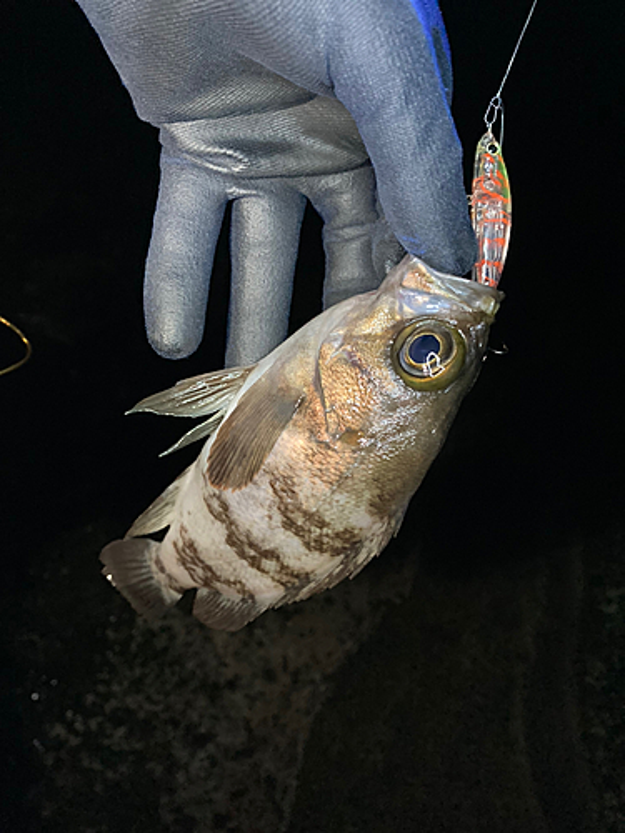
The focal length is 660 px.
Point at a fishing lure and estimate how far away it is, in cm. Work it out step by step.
Position in the image: (490, 210)
Endpoints: (490, 130), (490, 285)
Span in pixels = 285 - 130 = 155 px
Real span ≈ 4.6 cm
Distance from the camera = focal length × real span / span in pixels = 660 × 4.6 / 155 = 19.6 cm
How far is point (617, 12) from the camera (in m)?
0.278
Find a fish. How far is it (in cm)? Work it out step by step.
Position in the image: (307, 452)
Endpoints: (140, 612), (484, 285)
Span in pixels = √((484 - 140)² + (612 - 285)²) = 475 px
Real span ≈ 14.2 cm
Distance from the camera = focal length × real span / span in pixels = 660 × 14.2 / 475 = 19.7 cm
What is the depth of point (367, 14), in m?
0.167
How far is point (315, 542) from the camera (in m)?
0.202
